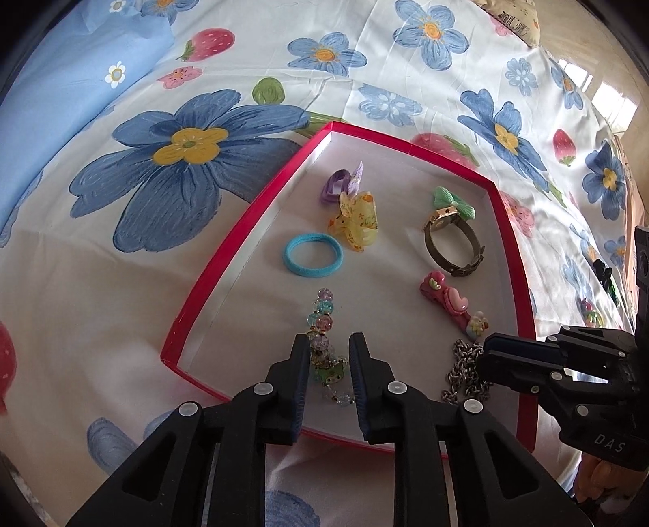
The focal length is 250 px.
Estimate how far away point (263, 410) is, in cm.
7.1
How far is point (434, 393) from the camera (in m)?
0.13
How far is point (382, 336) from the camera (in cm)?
14.7
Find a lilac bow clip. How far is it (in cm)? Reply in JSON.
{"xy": [341, 182], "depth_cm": 20.4}
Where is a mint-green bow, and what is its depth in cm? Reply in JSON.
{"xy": [445, 198], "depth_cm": 21.1}
